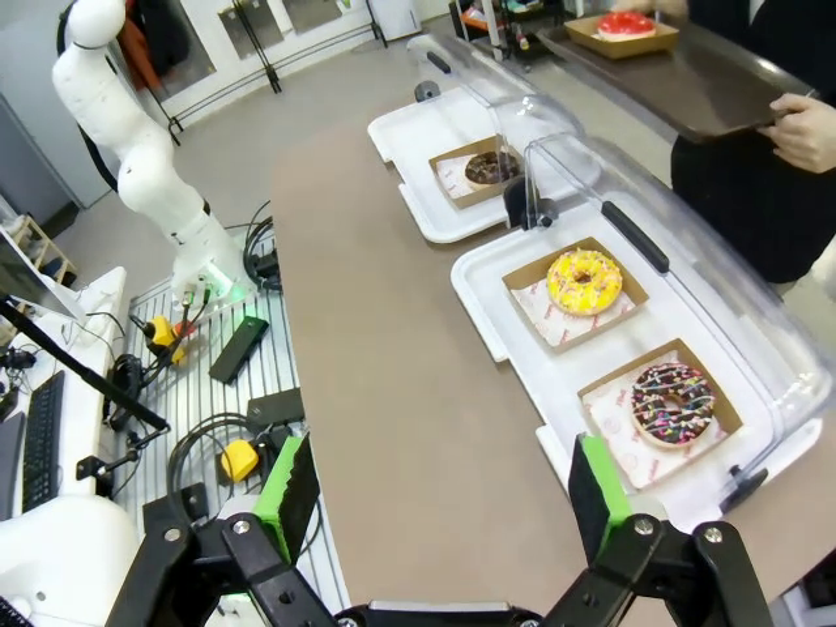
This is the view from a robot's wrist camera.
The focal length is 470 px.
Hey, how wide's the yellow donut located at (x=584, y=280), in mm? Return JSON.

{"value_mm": 94}

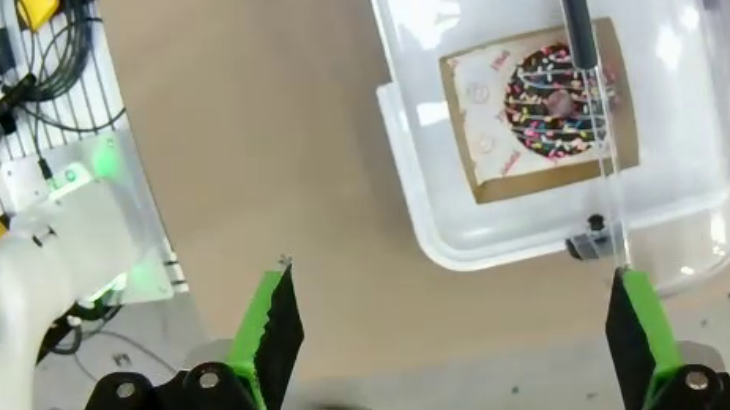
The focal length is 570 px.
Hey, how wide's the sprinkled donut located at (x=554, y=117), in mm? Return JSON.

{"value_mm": 66}

